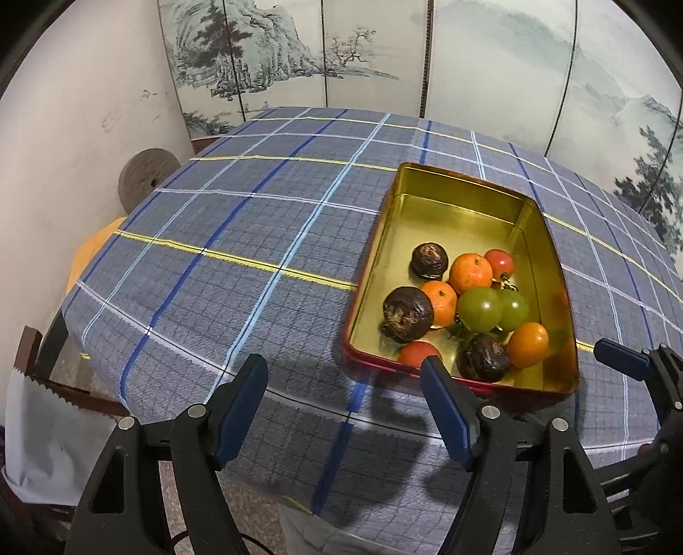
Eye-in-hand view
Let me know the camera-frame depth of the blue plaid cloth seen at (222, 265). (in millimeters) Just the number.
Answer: 251
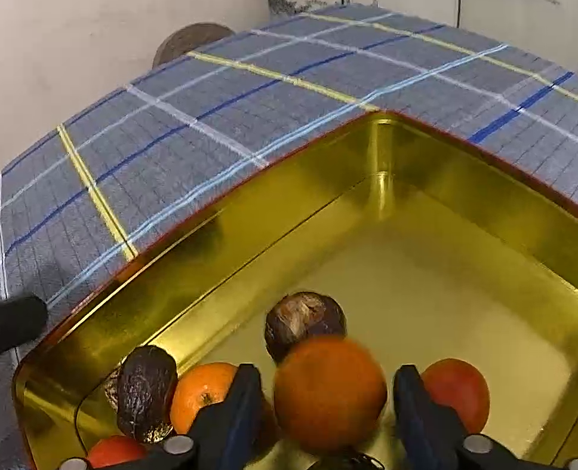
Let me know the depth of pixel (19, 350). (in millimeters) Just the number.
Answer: 185
